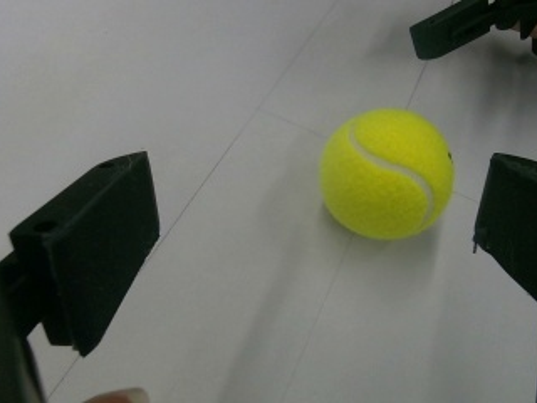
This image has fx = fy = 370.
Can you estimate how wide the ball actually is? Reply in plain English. 6.1cm or so.
